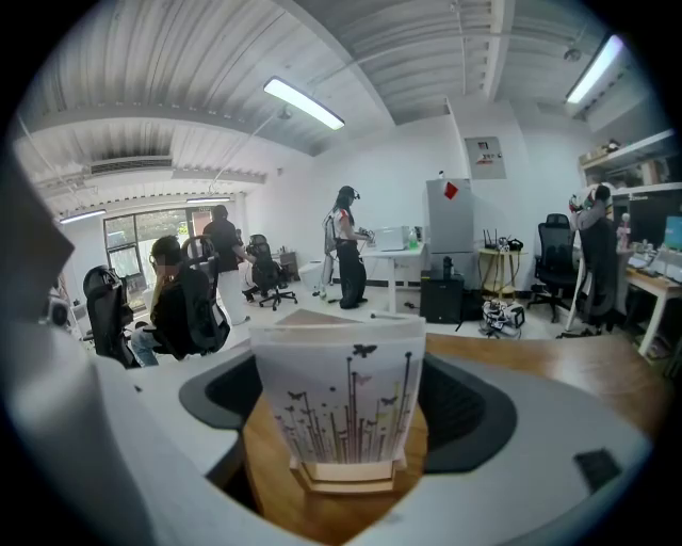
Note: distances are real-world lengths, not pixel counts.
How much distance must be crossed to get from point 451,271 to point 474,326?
62.5cm

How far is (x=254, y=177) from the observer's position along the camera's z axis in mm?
3656

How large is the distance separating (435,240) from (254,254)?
2381 millimetres

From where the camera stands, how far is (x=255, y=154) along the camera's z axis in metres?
2.687

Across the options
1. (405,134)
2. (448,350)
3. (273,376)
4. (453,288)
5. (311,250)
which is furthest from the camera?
(311,250)

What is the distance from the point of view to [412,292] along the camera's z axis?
229.4 cm

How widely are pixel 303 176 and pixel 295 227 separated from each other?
3.840 ft

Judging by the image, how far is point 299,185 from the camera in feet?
10.885

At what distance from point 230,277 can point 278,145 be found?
7.844 feet

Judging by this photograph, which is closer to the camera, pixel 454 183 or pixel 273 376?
pixel 273 376

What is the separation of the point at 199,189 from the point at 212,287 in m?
4.529

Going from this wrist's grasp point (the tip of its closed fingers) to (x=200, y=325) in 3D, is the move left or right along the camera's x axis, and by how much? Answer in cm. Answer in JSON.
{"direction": "left", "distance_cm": 96.0}

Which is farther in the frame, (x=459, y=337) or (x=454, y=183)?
(x=454, y=183)

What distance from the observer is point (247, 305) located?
2627 millimetres

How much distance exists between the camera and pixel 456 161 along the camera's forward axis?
174.8cm

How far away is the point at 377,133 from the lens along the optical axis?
2244 mm

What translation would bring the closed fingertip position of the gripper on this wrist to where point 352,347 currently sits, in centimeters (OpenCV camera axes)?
(1.3, -1.5, -3.0)

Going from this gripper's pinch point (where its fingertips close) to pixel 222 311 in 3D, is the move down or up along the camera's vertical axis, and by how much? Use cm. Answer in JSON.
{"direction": "down", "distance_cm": 29.9}

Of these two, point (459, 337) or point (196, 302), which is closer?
point (459, 337)

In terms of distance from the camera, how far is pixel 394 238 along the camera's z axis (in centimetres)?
159.0

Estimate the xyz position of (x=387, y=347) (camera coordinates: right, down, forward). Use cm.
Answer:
(2.3, 3.8, 7.5)

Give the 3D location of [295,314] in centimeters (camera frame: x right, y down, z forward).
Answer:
(-16.5, 15.5, 56.5)

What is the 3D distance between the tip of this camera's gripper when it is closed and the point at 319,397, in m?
0.035

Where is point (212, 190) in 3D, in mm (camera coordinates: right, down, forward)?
(-3697, -2339, 3631)

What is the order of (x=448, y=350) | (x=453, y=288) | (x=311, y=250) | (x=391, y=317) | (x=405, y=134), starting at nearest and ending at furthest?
(x=448, y=350), (x=453, y=288), (x=391, y=317), (x=405, y=134), (x=311, y=250)

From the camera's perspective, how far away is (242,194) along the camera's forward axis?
4.513m

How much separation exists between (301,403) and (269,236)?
15.436 feet
